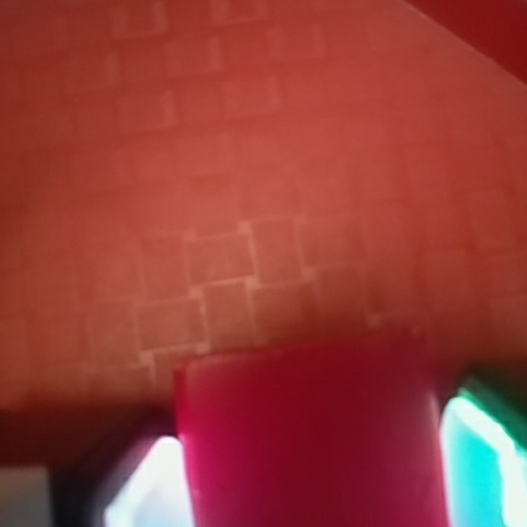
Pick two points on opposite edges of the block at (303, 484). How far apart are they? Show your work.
Real size ≈ 2.9 cm
Endpoints: (193, 501), (442, 463)
Size in the image = √((442 − 193)² + (501 − 463)²) = 252 px
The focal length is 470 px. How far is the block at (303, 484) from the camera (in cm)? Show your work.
Distance = focal length × real size ÷ size in the image = 470 × 2.9 ÷ 252 = 5.4 cm
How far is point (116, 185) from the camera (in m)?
0.07
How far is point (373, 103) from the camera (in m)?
0.07
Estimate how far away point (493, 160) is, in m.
0.07
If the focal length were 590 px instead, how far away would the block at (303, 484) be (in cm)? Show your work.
Distance = focal length × real size ÷ size in the image = 590 × 2.9 ÷ 252 = 6.8 cm
